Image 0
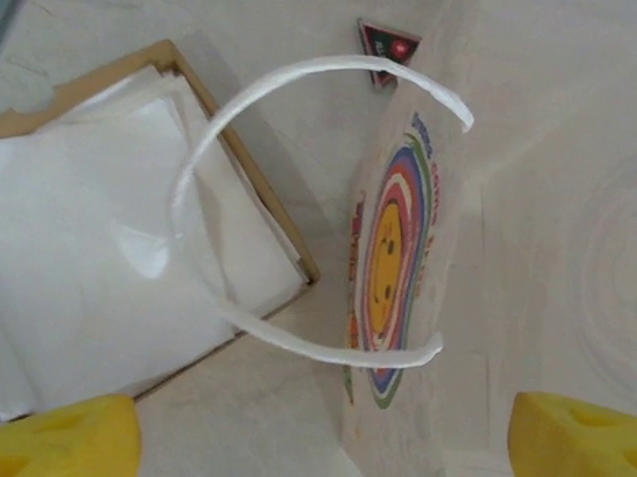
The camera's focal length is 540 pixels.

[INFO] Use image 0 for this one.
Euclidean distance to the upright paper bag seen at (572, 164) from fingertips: 267 mm.
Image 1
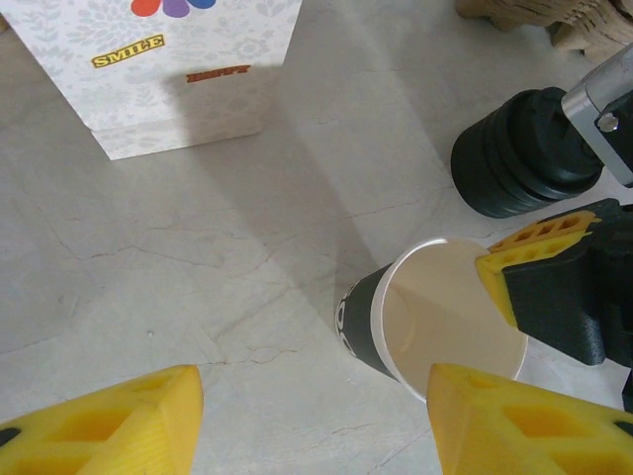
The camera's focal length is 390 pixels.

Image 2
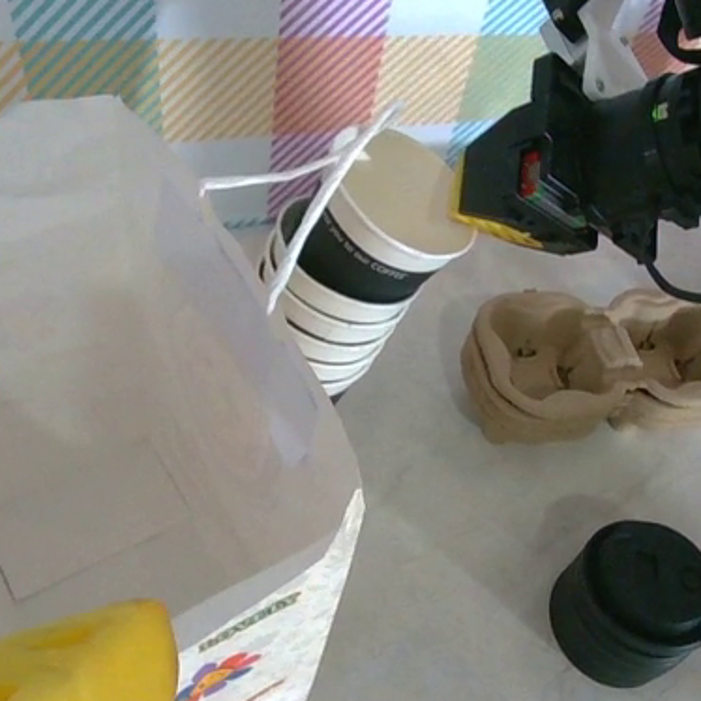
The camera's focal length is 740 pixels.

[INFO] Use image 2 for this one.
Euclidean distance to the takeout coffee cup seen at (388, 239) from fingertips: 274 mm.
